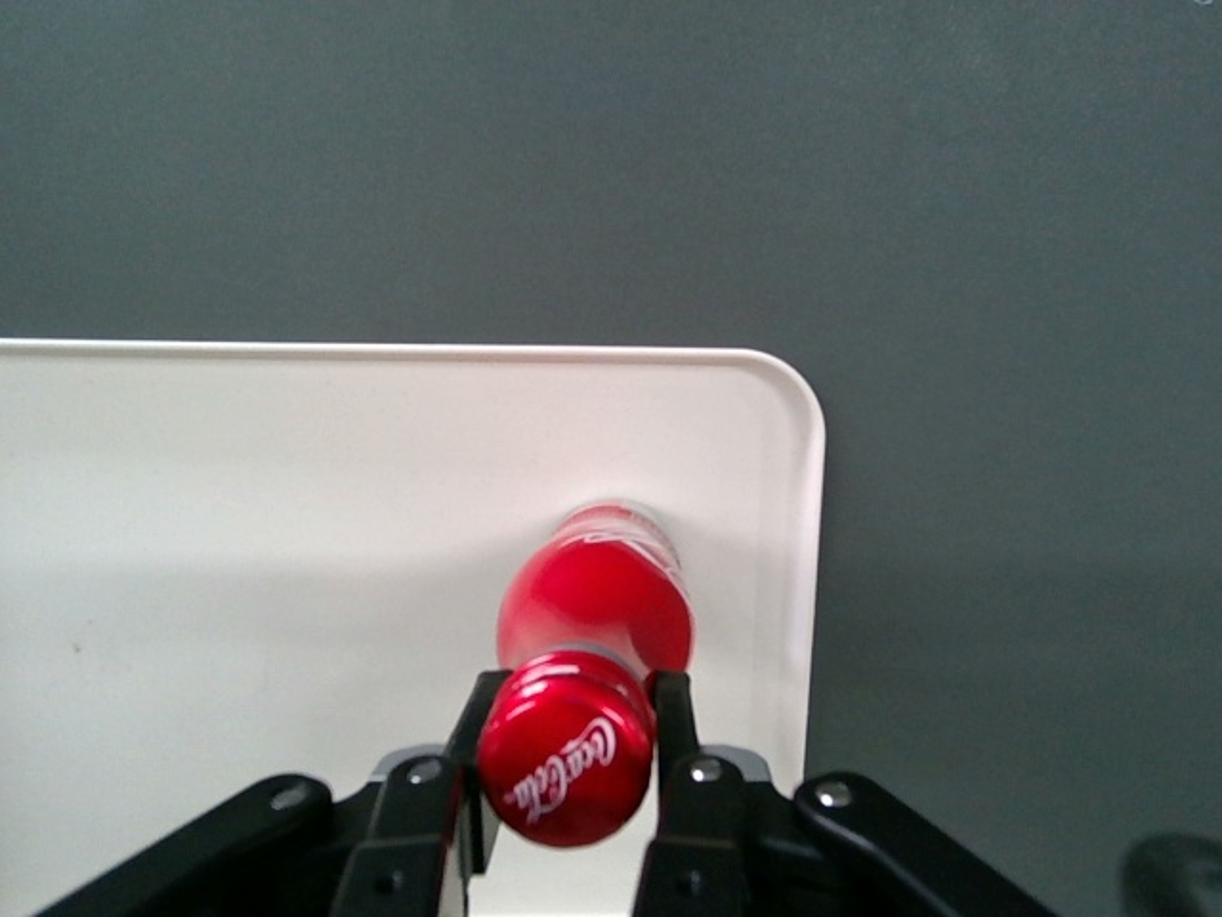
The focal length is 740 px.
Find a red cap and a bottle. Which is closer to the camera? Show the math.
Red cap: pixel (566, 744), depth ~ 12.2 cm
Bottle: pixel (596, 612), depth ~ 17.3 cm
Compare the depths: 12.2 < 17.3
Answer: red cap
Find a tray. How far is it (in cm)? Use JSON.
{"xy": [264, 543], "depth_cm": 30.4}
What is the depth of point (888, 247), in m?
0.28
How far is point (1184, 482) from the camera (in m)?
0.30
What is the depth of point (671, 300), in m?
0.29
